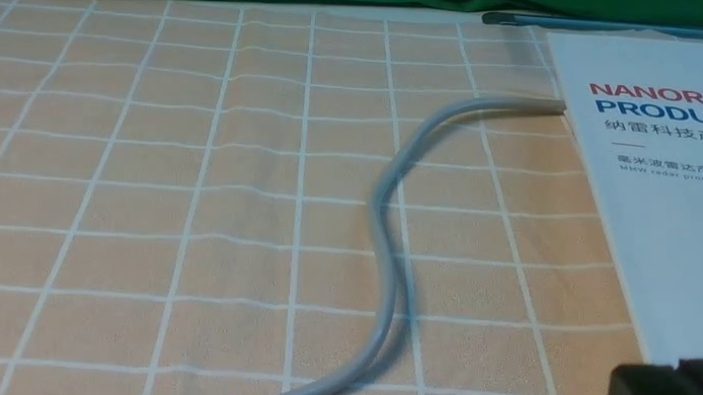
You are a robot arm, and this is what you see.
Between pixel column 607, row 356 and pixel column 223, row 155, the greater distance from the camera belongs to pixel column 223, row 155.
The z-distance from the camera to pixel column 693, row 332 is 309 mm.
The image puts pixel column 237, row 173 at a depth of 397 mm.
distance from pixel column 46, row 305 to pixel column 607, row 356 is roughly 194 mm
